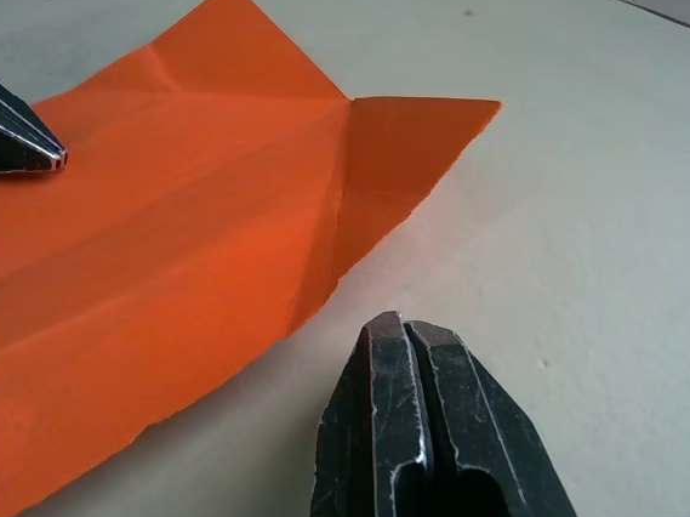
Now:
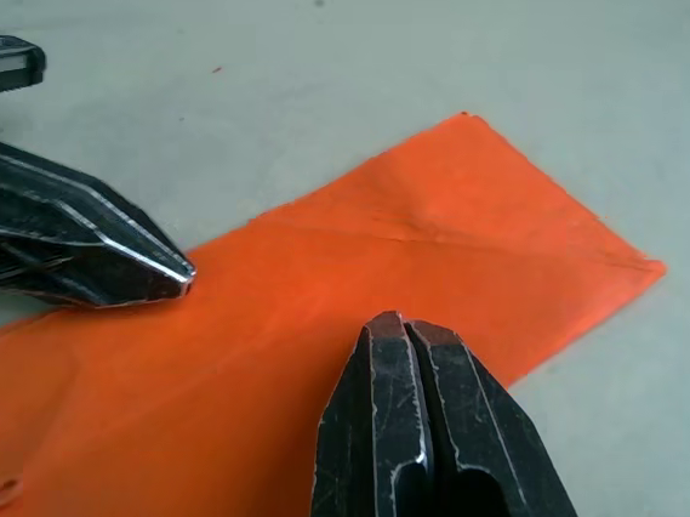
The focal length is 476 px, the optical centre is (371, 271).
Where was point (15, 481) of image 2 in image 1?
out of view
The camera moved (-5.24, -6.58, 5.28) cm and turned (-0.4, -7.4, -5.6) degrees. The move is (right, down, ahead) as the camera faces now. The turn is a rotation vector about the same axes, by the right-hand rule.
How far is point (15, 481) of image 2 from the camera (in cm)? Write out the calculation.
Same point in image 1: out of view, so can't triangulate
Estimated depth ≈ 8.8 cm
